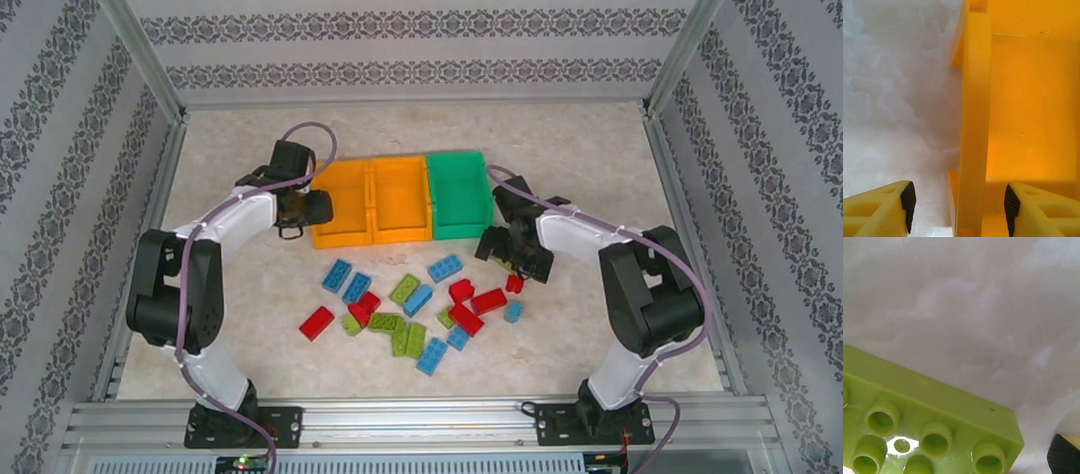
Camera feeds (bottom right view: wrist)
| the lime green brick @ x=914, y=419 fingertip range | 25 mm. |
